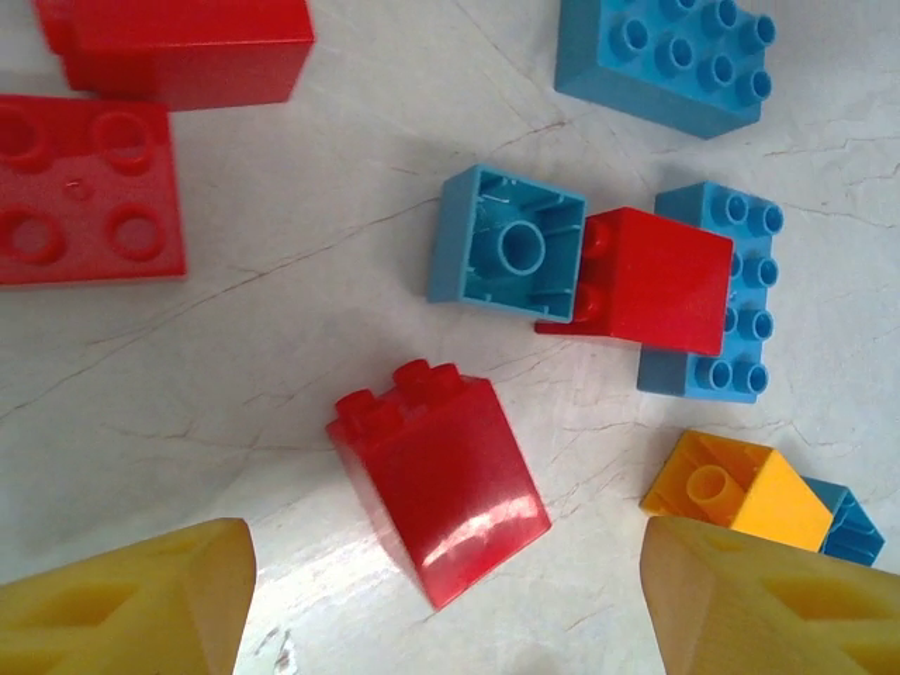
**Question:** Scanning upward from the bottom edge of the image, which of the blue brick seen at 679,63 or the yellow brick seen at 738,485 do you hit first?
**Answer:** the yellow brick

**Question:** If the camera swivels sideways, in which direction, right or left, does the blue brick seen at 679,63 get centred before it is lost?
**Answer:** right

